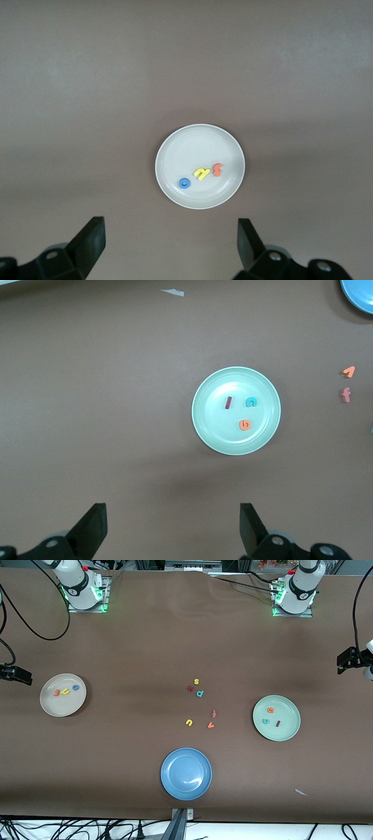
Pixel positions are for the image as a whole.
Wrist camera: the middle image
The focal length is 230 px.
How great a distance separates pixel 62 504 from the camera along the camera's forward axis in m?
0.56

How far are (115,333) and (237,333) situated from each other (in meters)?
0.28

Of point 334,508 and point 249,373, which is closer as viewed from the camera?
point 249,373

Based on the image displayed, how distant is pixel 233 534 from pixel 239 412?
11.82 inches

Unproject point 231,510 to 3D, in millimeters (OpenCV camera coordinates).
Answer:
(104, 213, 545)

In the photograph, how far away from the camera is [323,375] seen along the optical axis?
51.3 centimetres

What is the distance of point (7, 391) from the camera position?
53.7 centimetres

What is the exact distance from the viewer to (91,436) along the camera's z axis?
540 millimetres

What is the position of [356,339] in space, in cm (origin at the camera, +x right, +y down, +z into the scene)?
(37.8, -18.8, 50.4)

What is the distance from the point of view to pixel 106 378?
1.731 feet

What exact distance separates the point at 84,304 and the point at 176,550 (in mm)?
629

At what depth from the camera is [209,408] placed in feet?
1.70

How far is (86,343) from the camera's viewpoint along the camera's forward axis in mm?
522

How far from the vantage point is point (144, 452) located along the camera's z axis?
54.0 cm

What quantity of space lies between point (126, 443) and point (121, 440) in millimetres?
14

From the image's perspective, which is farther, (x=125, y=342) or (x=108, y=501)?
(x=108, y=501)
